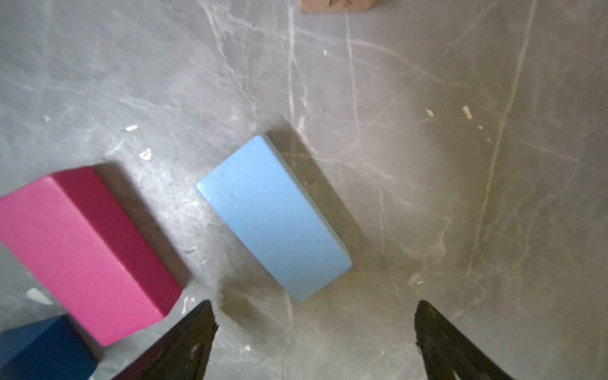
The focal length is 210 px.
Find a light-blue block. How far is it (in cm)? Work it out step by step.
Position in the image: (254, 192)
Opposite edges: (246, 246), (309, 196)
Size in the image = sqrt((309 - 246)^2 + (246 - 196)^2) = 80 px
True size ≈ 3.0 cm
Depth = focal length * true size / size in the image = 210 * 3.0 / 80 = 7.9 cm
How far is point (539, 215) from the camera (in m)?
0.112
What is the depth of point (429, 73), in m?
0.087
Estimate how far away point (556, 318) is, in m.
0.133
